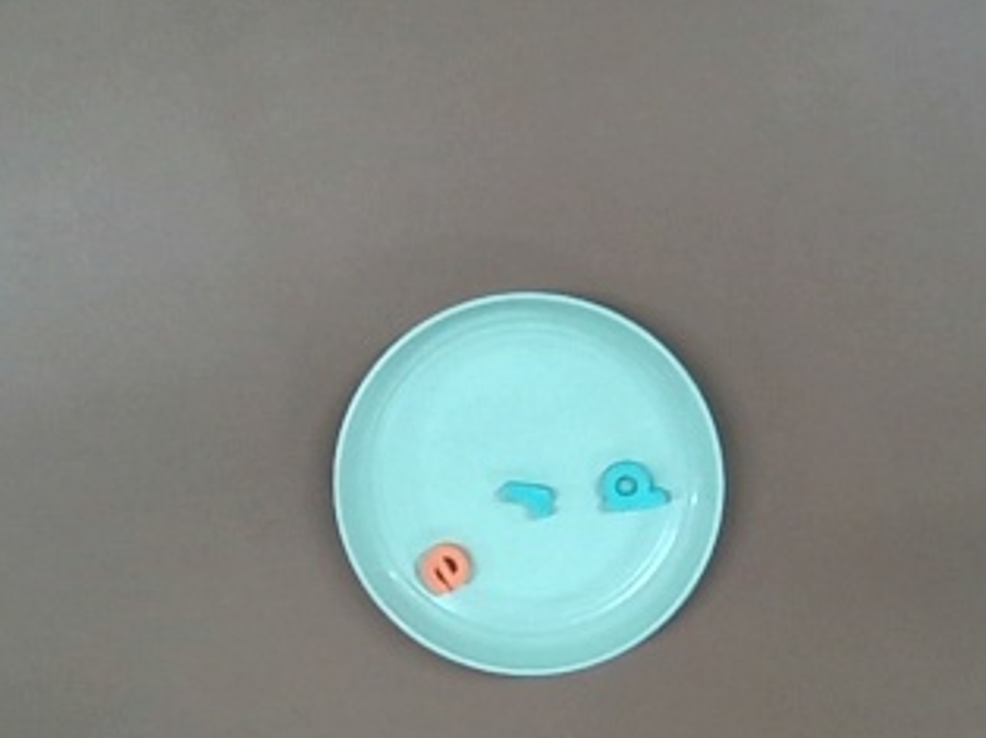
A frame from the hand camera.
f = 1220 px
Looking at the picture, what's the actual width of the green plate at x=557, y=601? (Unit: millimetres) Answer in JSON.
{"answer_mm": 199}
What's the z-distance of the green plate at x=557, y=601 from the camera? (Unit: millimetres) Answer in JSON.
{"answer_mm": 649}
